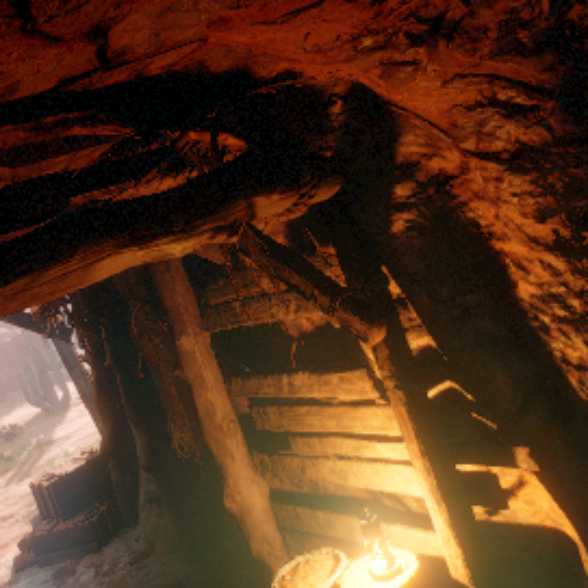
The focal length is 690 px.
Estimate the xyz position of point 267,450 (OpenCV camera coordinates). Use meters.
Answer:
(-0.30, 1.63, 7.57)

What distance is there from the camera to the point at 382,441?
5.53m

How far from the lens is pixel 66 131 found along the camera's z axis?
3.82 metres

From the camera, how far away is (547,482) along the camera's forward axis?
495 cm

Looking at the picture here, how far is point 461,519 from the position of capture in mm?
4881

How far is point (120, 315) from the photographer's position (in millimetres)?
7719

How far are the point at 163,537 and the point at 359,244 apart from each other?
6.10 meters

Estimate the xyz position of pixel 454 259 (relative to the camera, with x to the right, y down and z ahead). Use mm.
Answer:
(1007, -235, 4469)

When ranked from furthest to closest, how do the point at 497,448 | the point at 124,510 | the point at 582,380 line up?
the point at 124,510 > the point at 497,448 > the point at 582,380

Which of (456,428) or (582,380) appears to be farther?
(456,428)

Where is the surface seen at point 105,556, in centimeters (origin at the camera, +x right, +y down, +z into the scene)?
(-257, 350, 959)

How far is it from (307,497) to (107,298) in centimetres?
324

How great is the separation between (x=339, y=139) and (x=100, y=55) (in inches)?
71.5

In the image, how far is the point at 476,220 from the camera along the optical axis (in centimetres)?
428

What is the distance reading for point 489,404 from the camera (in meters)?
4.86

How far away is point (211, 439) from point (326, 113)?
12.6 feet

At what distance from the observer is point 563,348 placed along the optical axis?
4.23 metres

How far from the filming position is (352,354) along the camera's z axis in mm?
5744

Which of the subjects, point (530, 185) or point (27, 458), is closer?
point (530, 185)

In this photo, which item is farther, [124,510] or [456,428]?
[124,510]

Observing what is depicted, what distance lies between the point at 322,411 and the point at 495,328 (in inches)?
76.0

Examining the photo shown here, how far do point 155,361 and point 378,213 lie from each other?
3.24 metres

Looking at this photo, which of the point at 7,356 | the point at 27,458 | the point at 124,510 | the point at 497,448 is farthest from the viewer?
the point at 7,356
